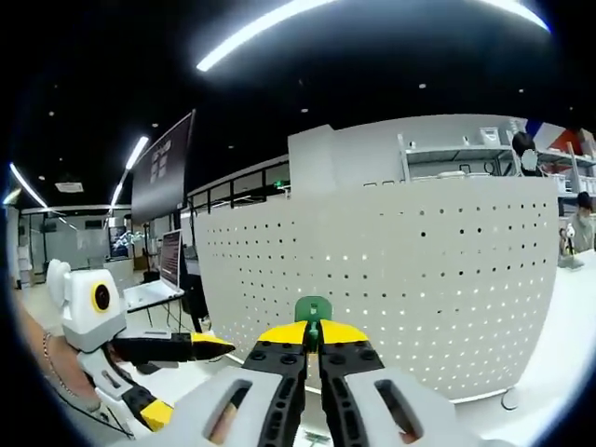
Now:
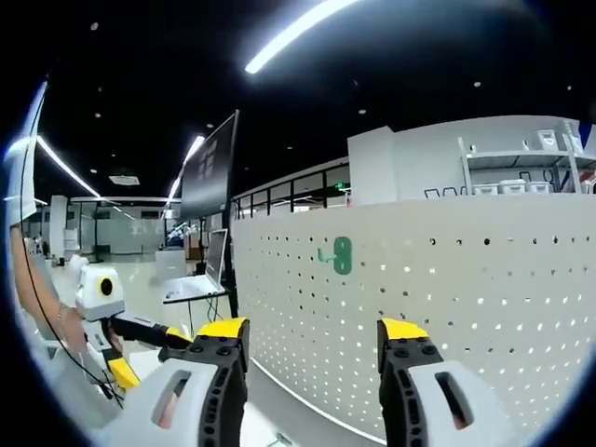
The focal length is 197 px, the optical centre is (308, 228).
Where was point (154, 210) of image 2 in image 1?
[97, 219]
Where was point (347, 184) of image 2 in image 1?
[287, 182]
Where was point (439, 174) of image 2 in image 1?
[378, 169]
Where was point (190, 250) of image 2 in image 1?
[135, 260]
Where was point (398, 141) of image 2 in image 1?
[338, 138]
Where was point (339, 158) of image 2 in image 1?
[278, 157]
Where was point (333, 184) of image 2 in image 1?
[272, 183]
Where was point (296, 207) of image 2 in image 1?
[236, 207]
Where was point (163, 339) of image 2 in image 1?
moved
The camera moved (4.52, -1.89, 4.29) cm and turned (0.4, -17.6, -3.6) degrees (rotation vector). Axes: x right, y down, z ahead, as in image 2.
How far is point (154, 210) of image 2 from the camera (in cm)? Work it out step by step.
In image 1: (97, 219)
Lens distortion: too large to triangulate
Depth ≈ 439.7 cm
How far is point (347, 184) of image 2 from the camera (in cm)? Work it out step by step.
In image 1: (287, 182)
Lens distortion: small
Without the rotation = (287, 182) rotated by (-0.4, 17.6, 3.6) degrees = (351, 183)
Parallax in x = 351 − 347 = 4 px, too small to triangulate
Depth ≈ 358.5 cm
